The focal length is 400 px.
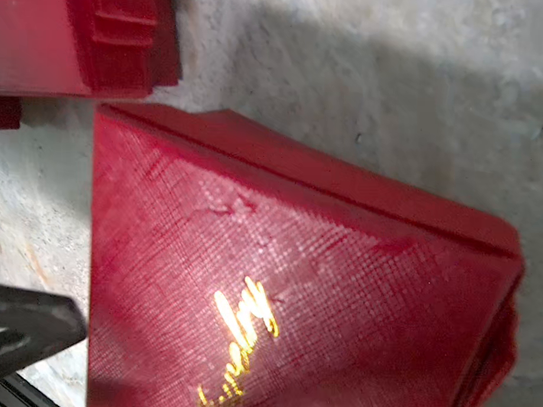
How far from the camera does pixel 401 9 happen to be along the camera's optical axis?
91 millimetres

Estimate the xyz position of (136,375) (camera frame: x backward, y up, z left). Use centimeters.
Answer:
(-10.4, -4.2, 3.5)

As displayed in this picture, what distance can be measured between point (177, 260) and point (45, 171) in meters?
0.135

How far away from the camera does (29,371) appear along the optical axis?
0.876 ft

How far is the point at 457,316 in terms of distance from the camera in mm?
68

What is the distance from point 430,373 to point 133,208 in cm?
7.1

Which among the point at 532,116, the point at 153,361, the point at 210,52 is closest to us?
the point at 532,116

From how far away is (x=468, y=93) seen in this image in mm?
86

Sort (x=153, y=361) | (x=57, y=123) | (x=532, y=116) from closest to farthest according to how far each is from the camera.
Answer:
(x=532, y=116) < (x=153, y=361) < (x=57, y=123)

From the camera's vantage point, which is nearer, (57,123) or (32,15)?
(32,15)

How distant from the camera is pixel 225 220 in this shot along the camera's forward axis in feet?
0.273

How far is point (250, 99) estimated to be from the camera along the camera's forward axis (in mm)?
120

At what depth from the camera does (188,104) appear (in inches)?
5.33

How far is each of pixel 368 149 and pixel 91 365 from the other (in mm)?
93

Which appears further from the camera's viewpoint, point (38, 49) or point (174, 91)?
point (174, 91)

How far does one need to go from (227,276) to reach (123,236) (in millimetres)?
28

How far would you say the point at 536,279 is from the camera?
8.4 centimetres

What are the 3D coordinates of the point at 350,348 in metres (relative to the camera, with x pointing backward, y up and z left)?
(-0.077, -0.027, -0.016)

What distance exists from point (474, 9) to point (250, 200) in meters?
0.059

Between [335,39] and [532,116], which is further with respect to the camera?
[335,39]

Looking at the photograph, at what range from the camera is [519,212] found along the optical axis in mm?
84

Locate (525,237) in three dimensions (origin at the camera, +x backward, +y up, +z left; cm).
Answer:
(-8.4, -0.7, -5.7)

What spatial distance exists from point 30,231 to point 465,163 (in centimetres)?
21.4
